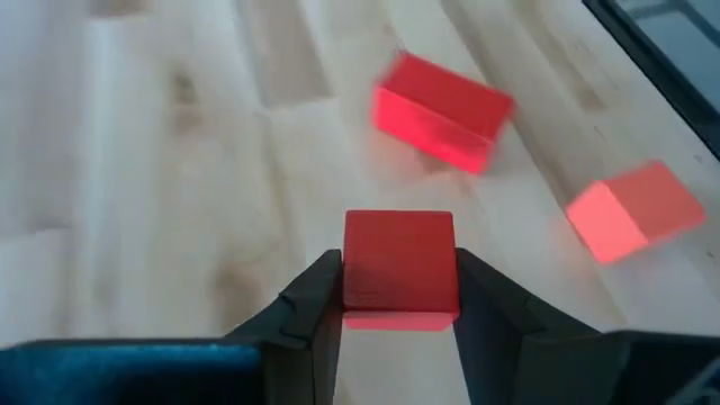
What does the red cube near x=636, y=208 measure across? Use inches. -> 1.1 inches.
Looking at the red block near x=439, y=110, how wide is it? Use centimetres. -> 3.9 centimetres.
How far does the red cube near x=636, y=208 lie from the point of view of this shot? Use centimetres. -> 14.3 centimetres.
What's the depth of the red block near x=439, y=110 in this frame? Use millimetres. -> 164 millimetres.
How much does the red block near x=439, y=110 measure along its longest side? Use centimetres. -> 6.0 centimetres.
